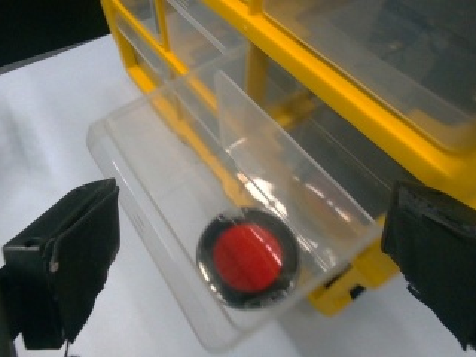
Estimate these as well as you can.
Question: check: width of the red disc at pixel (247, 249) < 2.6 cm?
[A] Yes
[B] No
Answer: [B]

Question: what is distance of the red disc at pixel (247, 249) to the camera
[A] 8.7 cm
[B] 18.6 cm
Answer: [B]

